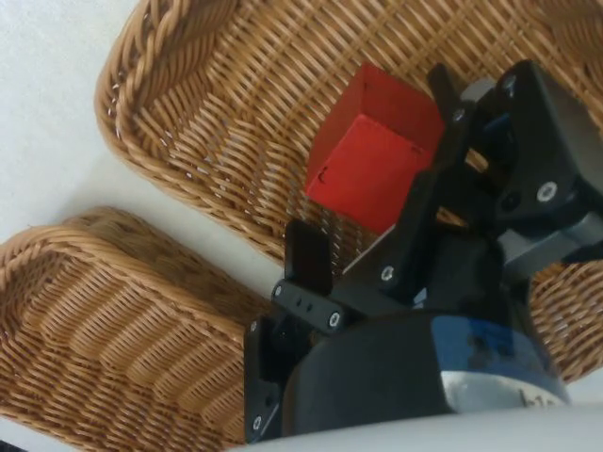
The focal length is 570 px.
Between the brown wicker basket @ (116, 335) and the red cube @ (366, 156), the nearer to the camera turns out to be the red cube.
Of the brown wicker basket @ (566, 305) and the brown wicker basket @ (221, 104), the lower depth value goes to the brown wicker basket @ (221, 104).
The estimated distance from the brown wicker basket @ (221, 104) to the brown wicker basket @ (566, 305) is 0.23 meters.
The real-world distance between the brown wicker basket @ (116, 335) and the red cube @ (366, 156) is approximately 0.28 meters.
